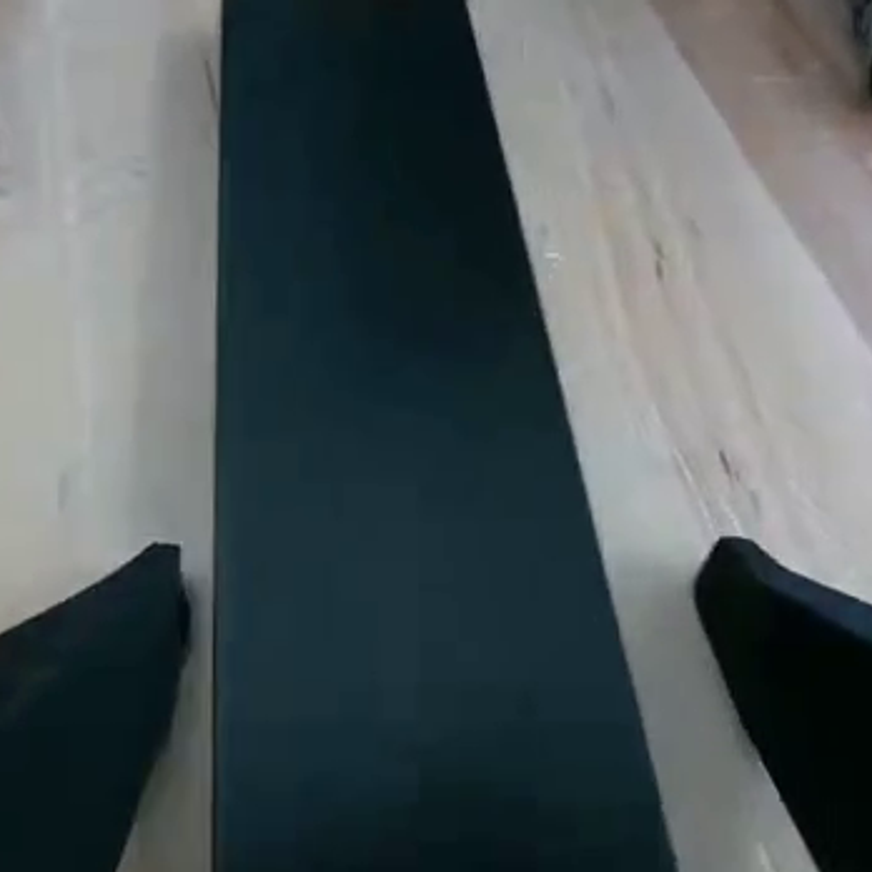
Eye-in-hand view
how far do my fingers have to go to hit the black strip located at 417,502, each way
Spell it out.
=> Six millimetres to the left, seventeen millimetres up and nine millimetres back
